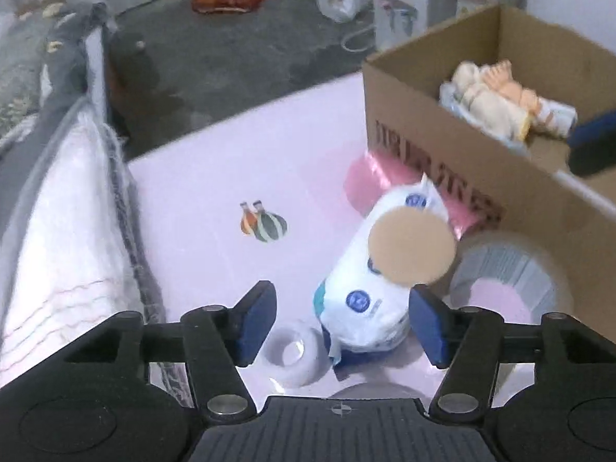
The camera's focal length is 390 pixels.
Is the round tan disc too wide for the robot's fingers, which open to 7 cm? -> No
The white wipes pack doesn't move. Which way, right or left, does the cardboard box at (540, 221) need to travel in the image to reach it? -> Left
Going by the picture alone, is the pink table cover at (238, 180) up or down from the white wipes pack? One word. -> Up
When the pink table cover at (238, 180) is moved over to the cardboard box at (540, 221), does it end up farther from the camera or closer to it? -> Closer
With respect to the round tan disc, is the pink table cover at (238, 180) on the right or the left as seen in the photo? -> Left
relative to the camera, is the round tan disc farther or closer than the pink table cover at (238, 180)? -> Closer
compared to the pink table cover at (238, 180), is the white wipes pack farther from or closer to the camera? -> Closer
